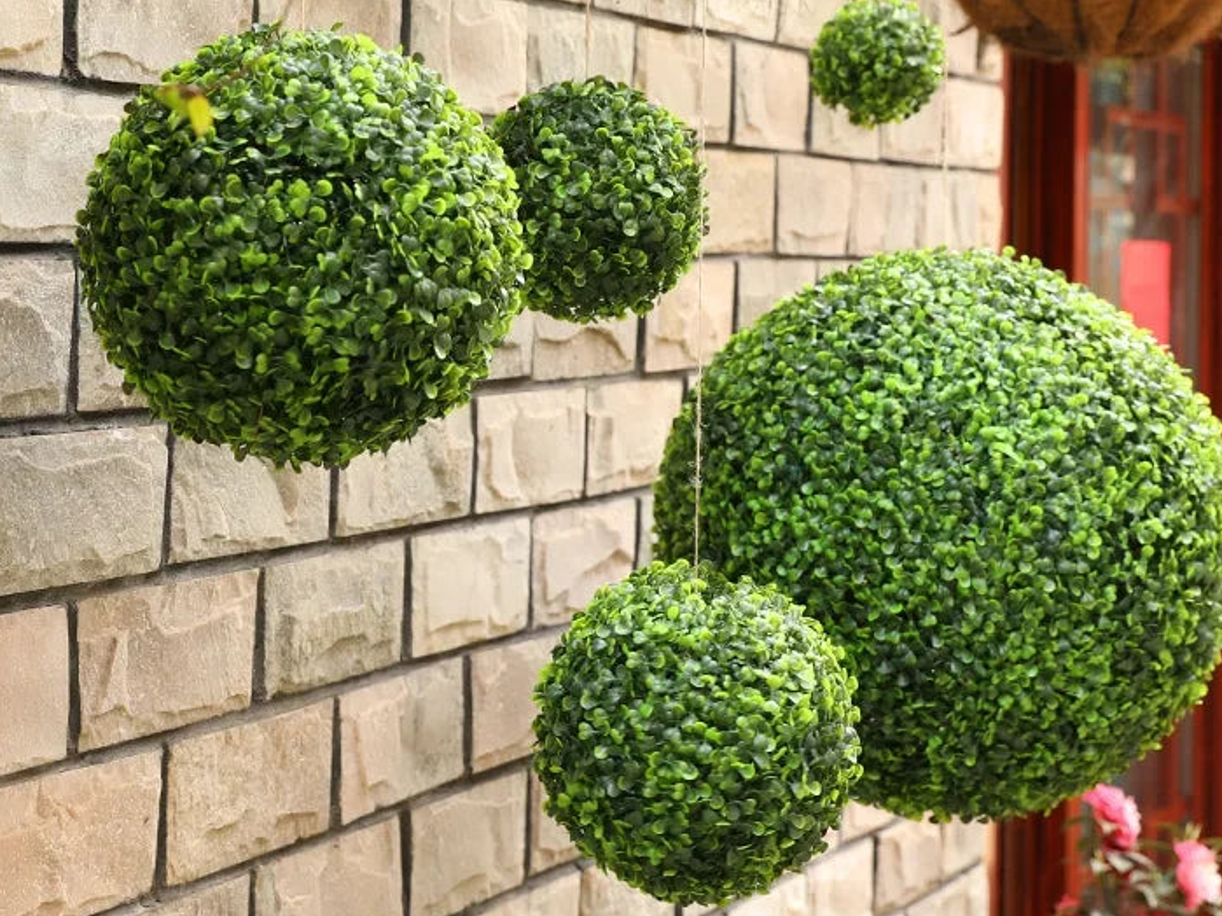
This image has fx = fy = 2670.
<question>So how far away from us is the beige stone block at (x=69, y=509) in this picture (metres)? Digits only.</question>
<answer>2.17</answer>
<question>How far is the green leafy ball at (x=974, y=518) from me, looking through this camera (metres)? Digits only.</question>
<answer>2.29</answer>
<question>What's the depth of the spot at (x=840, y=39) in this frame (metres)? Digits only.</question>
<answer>2.68</answer>
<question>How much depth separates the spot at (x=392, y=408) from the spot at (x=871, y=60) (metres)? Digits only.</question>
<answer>0.74</answer>
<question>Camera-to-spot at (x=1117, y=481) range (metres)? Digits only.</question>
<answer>2.31</answer>
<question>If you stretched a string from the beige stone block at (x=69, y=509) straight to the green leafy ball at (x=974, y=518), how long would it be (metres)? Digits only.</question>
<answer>0.76</answer>
